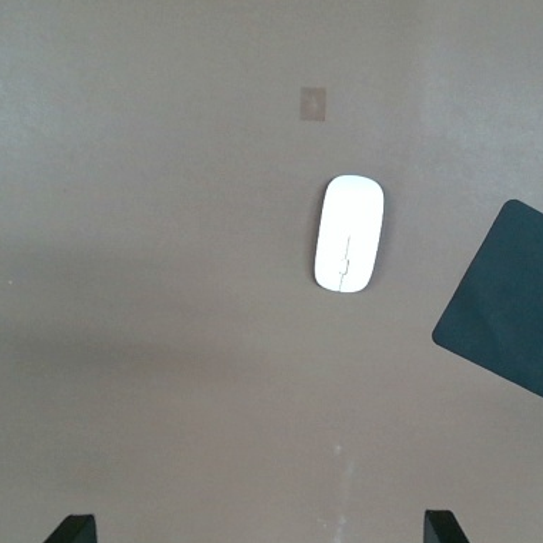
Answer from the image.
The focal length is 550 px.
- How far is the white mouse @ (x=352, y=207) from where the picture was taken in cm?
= 52.3
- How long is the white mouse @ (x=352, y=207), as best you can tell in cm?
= 11.1
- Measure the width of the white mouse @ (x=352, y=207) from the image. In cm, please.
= 5.6
